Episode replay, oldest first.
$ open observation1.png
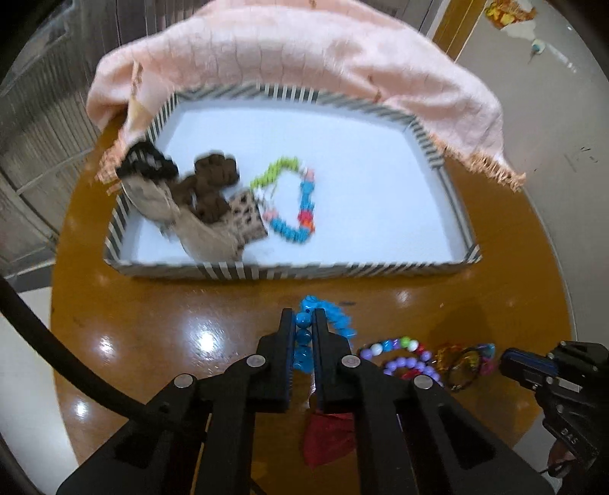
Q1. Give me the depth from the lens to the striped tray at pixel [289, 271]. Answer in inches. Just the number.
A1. 6.3

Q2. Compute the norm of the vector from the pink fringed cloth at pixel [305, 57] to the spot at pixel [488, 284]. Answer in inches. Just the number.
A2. 14.4

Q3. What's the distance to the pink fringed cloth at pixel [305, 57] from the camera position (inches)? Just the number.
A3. 8.5

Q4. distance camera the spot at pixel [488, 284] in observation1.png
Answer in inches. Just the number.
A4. 8.8

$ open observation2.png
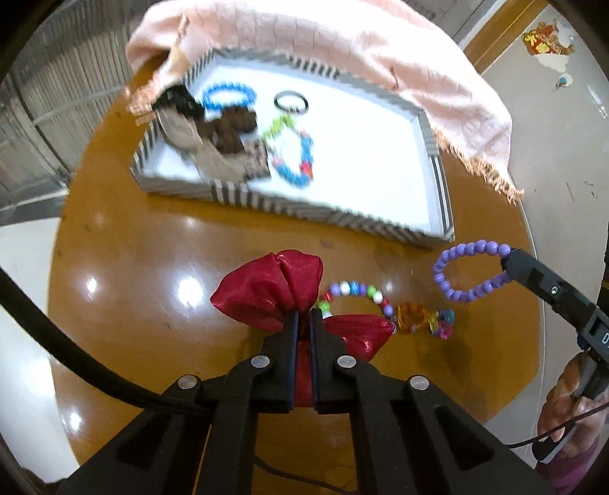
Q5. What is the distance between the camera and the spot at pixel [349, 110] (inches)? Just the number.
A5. 10.8

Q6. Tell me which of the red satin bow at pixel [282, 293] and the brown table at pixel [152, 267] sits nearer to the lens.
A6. red satin bow

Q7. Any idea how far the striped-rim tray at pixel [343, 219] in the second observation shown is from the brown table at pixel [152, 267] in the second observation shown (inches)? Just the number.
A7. 6.8

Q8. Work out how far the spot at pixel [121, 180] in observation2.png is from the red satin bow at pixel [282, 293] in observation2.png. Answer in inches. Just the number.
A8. 8.3

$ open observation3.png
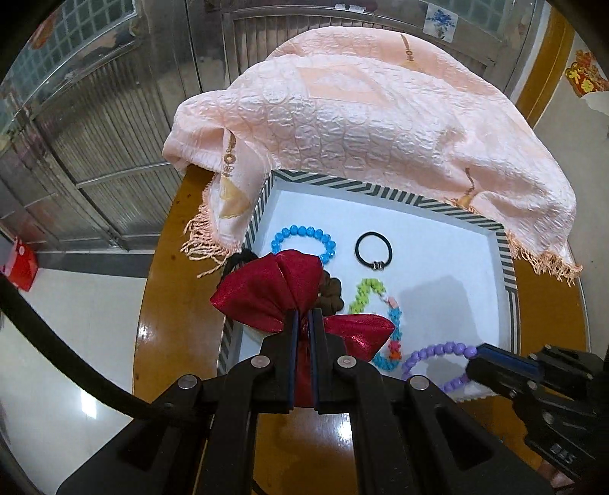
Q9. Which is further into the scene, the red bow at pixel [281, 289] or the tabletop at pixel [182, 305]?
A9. tabletop

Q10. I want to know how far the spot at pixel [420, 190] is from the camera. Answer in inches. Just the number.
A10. 11.9

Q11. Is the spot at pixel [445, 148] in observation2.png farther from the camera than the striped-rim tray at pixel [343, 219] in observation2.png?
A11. yes

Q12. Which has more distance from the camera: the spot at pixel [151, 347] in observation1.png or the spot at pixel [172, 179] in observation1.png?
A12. spot at pixel [172, 179] in observation1.png

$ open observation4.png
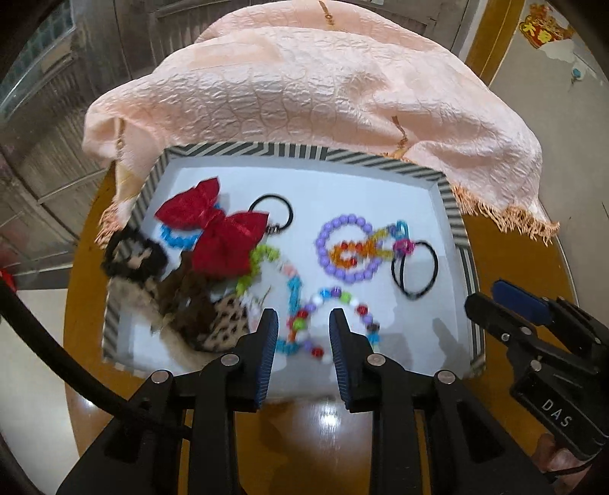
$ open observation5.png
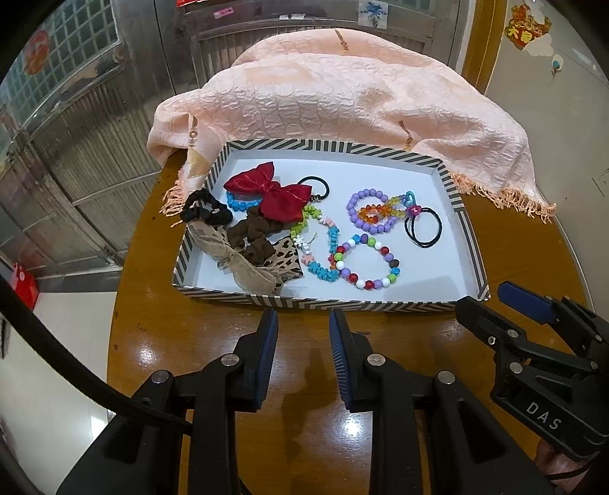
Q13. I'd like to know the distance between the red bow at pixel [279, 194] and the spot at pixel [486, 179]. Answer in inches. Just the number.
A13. 14.7

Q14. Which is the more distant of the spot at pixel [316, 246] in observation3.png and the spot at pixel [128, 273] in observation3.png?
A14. spot at pixel [128, 273] in observation3.png

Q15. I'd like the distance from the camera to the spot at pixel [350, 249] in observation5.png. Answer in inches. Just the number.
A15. 10.1

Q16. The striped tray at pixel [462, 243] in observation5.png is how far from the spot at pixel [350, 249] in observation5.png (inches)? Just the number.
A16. 5.9

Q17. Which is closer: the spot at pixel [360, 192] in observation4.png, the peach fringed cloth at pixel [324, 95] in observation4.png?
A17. peach fringed cloth at pixel [324, 95] in observation4.png

